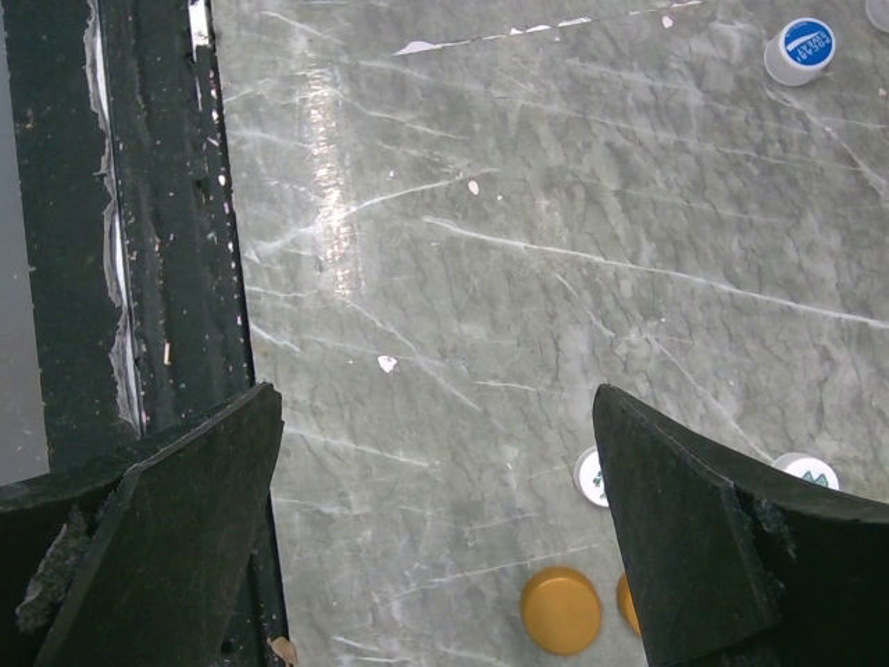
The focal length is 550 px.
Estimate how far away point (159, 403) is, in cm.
29.4
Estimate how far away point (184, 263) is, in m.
0.30
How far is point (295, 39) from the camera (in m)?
0.31
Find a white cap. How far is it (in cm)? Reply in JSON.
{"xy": [588, 471], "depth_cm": 27.4}
